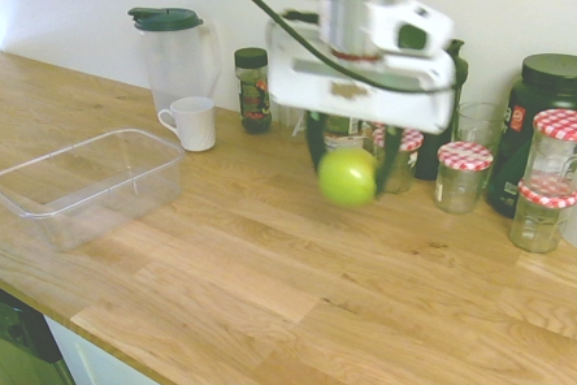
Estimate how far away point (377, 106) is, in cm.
54.0
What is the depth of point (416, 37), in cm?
47.3
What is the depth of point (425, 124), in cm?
53.2
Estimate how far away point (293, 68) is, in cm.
55.6
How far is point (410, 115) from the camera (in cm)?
53.2
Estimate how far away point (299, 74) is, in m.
0.555
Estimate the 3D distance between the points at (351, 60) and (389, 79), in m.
0.044
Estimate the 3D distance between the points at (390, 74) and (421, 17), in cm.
5.9
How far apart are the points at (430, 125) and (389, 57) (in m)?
0.081
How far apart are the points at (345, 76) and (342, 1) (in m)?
0.081
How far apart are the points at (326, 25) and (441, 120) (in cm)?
14.8
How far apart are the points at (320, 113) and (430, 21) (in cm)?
15.2
